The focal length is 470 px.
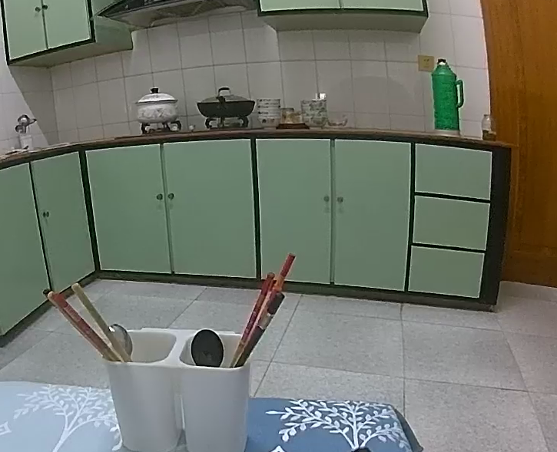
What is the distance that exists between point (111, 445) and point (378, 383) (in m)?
1.228

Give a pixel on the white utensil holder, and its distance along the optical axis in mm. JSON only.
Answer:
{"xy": [180, 407], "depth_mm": 450}

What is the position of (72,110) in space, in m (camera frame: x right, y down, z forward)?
(-1.323, -0.826, 2.903)

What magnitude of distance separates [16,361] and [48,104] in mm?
1935

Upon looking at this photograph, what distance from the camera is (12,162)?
72.07 inches

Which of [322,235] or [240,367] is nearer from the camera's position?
[240,367]

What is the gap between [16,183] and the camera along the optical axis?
6.084 feet

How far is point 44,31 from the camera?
2340 mm

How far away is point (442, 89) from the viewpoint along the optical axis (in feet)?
6.603

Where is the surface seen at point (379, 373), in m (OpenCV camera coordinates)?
(0.374, 0.497, 1.591)

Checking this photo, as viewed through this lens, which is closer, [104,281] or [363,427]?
[363,427]

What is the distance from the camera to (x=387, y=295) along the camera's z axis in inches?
87.69

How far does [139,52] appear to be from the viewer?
107.57 inches

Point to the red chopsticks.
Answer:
(266, 303)

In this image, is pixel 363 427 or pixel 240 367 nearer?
pixel 240 367

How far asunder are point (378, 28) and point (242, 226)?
1326mm

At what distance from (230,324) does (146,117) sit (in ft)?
4.095

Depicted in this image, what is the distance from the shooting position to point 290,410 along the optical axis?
0.550 meters

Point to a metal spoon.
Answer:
(121, 336)

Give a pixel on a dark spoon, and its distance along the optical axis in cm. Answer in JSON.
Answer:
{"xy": [207, 349], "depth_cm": 47.8}

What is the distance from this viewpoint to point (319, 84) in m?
2.593
